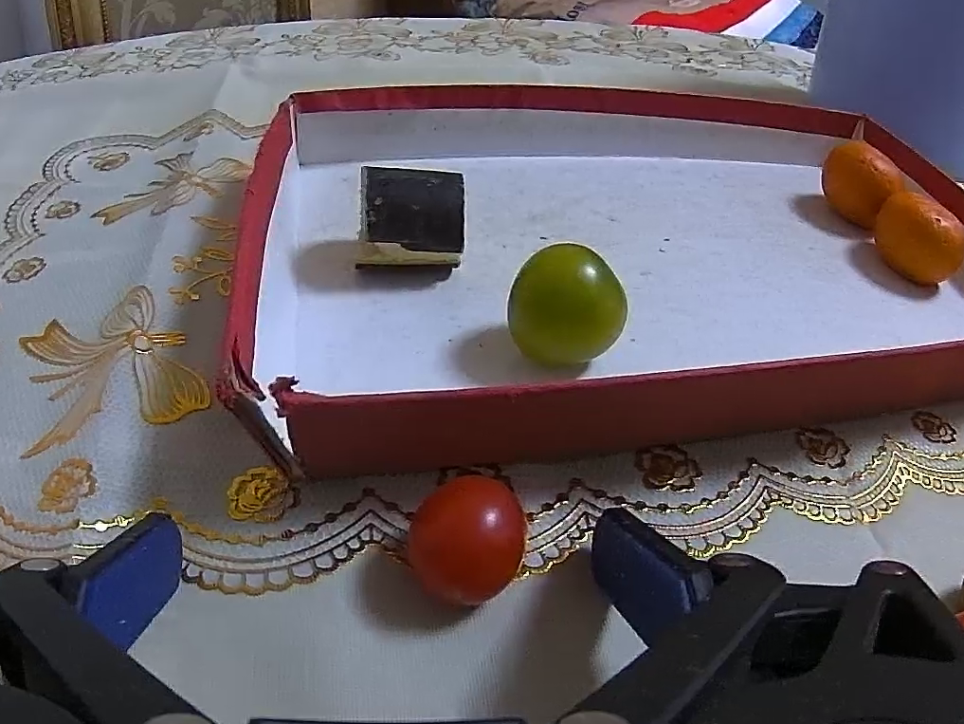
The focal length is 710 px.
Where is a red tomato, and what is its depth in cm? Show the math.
Pixel: (468, 538)
Edges: (449, 603), (485, 475)
Span in pixels = √((485 - 449)² + (603 - 475)²) = 133 px
True span ≈ 2.8 cm
Depth = focal length × true span / span in pixels = 710 × 2.8 / 133 = 14.9 cm
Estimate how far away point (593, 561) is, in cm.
14.3
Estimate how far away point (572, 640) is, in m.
0.141
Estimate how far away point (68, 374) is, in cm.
21.0
